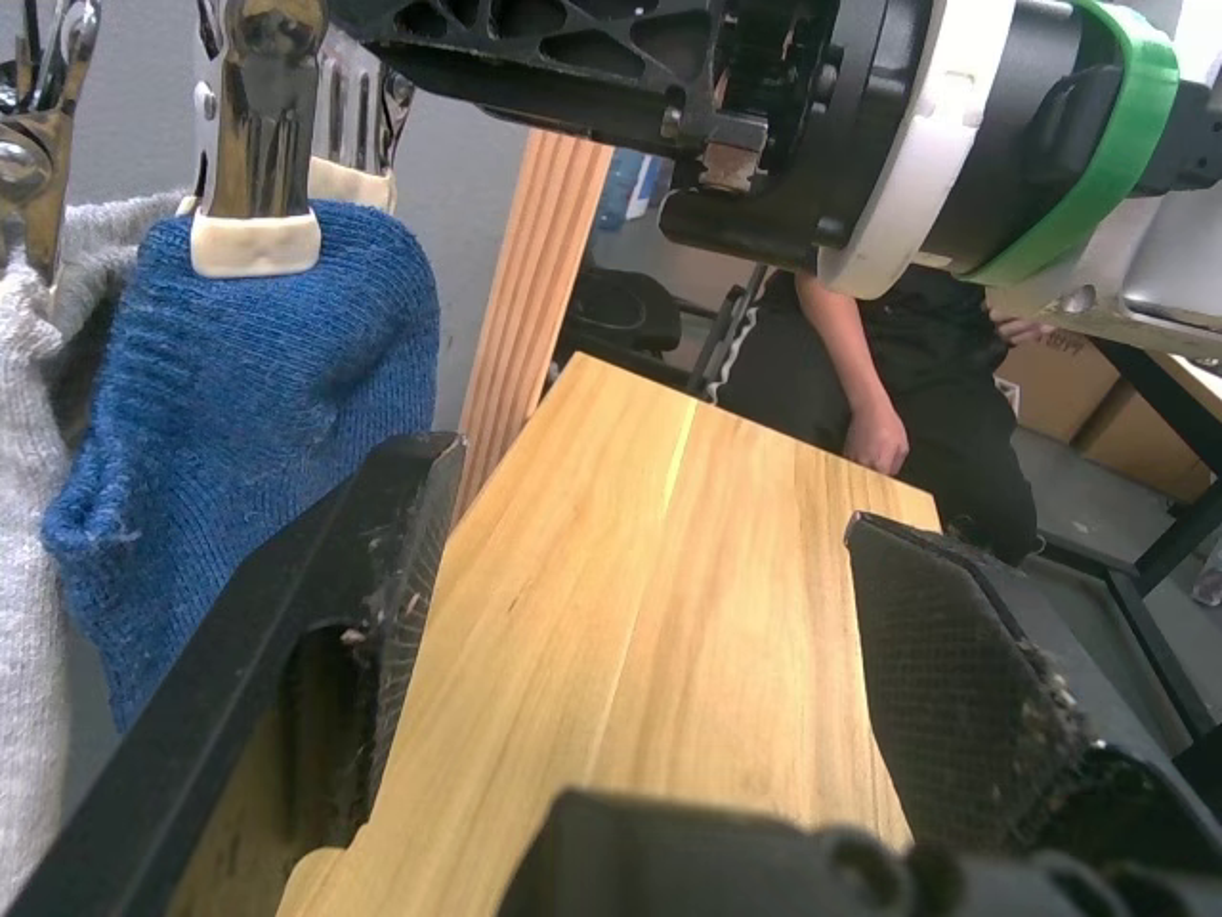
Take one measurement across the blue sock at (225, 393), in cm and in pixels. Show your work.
True size ≈ 5.5 cm
Edges: (58, 559), (397, 223)
Size in pixels = √((397 - 58)² + (559 - 223)²) = 477 px
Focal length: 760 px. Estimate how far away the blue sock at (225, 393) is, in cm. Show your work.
Distance from the camera = focal length · true size / size in pixels = 760 · 5.5 / 477 = 8.8 cm
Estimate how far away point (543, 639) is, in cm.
31.2
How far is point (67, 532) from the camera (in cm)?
8.2
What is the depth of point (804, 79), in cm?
10.2
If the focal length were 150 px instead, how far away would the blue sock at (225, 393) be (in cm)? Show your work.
Distance from the camera = focal length · true size / size in pixels = 150 · 5.5 / 477 = 1.7 cm
